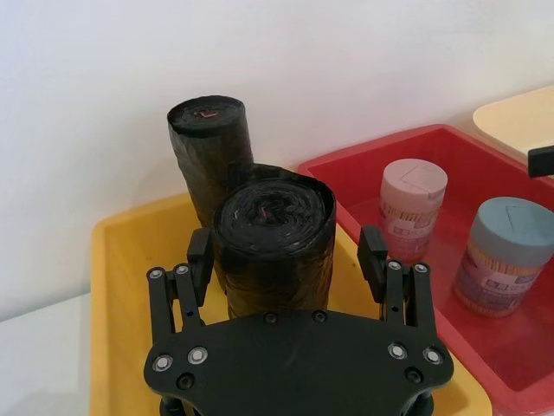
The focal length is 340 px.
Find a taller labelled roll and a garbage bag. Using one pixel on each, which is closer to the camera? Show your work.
Taller labelled roll: pixel (209, 127), depth: about 19.1 cm
Garbage bag: pixel (273, 224), depth: about 14.4 cm
Compare the depths: 14.4 < 19.1
Answer: garbage bag
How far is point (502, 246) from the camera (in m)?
0.224
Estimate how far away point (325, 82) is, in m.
0.293
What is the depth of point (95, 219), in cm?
28.3
